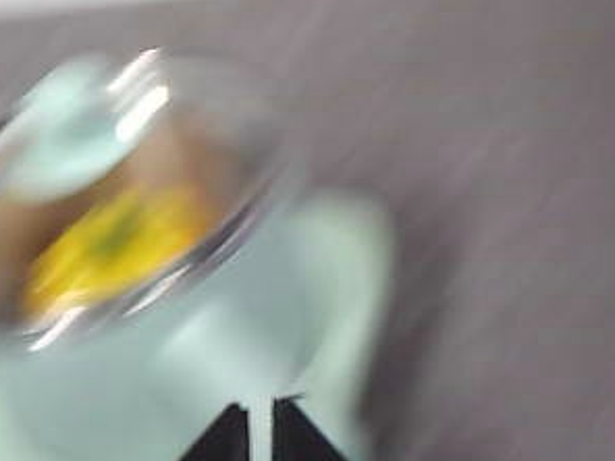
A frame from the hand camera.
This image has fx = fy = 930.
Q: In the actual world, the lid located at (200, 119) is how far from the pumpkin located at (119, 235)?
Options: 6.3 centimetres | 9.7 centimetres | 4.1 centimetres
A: 6.3 centimetres
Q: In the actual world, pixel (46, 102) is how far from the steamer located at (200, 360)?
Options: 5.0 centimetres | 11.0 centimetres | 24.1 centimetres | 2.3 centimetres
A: 11.0 centimetres
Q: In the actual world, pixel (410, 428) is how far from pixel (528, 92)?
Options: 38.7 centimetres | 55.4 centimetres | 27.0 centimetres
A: 27.0 centimetres
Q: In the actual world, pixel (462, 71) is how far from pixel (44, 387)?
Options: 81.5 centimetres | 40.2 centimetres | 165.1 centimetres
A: 40.2 centimetres
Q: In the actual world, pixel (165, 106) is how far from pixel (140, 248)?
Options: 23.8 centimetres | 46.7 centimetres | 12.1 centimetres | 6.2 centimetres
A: 6.2 centimetres
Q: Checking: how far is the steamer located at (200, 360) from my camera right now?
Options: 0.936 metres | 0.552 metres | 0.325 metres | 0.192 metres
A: 0.325 metres
